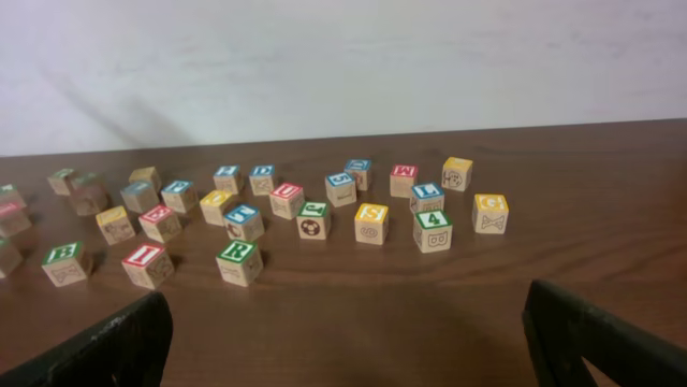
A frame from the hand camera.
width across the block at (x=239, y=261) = 0.05 m
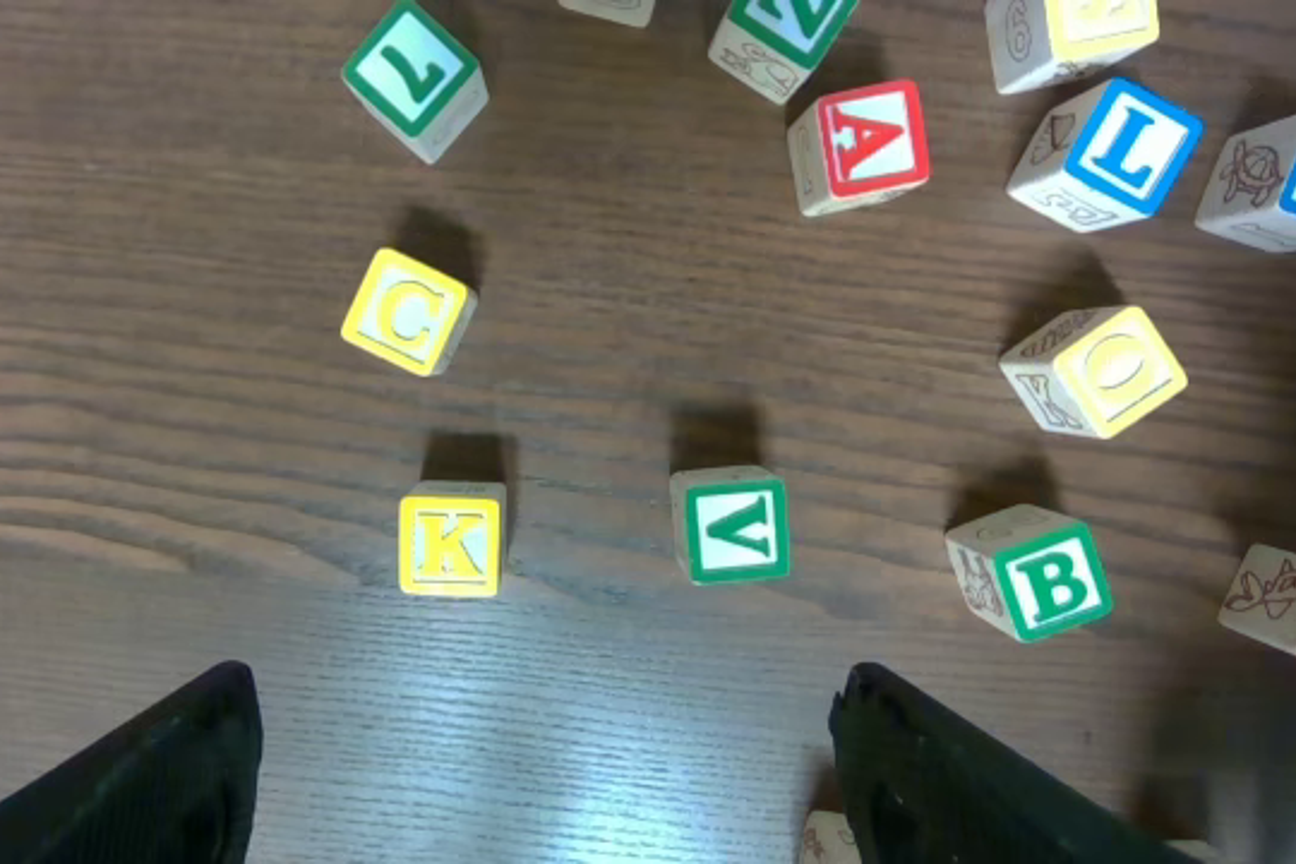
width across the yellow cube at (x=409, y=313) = 0.03 m
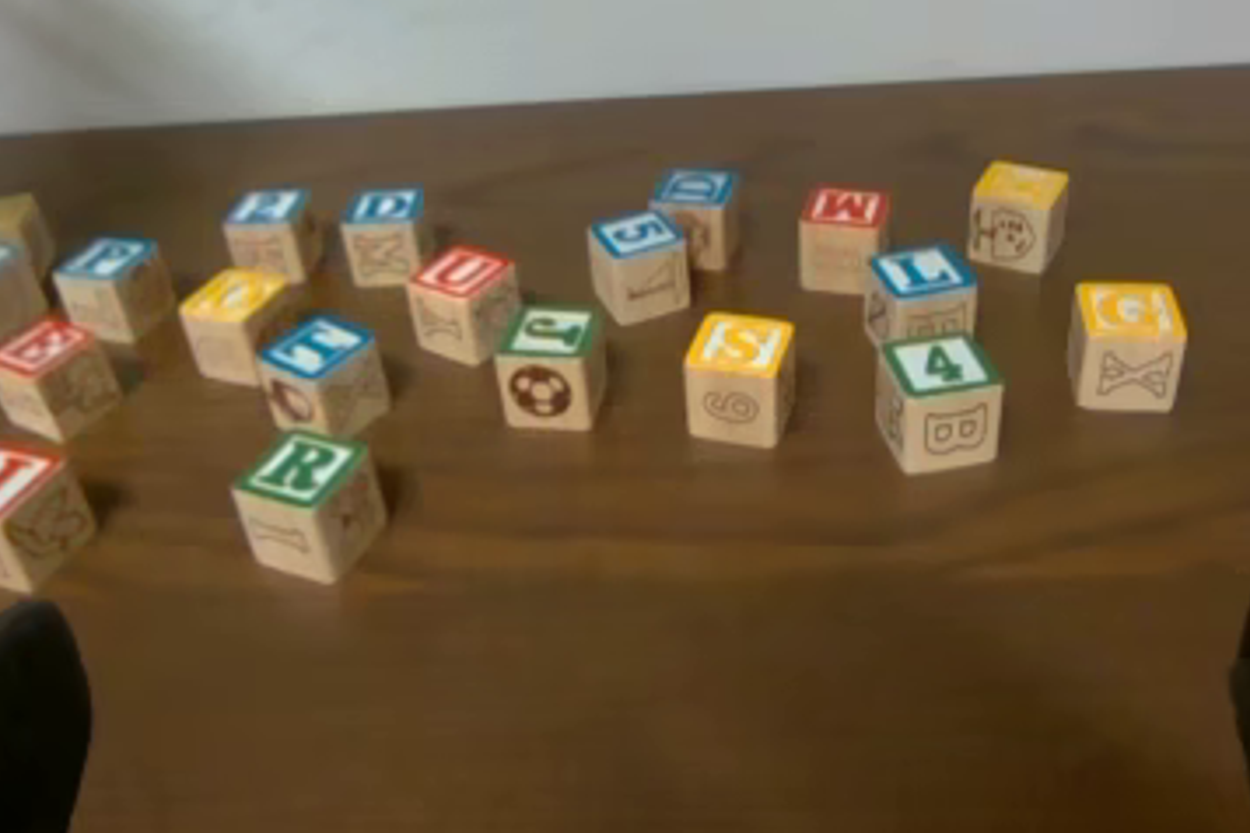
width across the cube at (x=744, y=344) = 0.03 m
